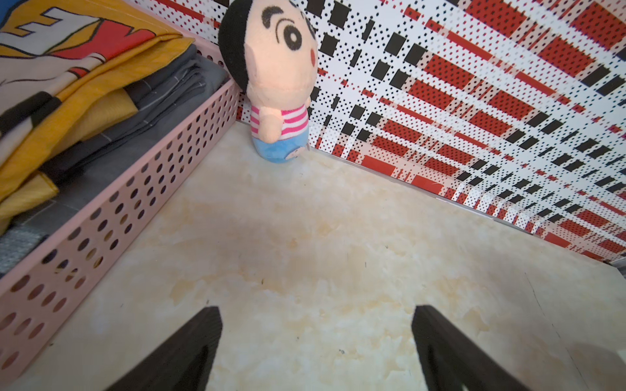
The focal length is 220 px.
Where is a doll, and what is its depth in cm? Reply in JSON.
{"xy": [266, 38], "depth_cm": 20.1}
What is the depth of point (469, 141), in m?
0.390
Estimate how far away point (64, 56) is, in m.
0.175
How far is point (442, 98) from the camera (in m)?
0.339
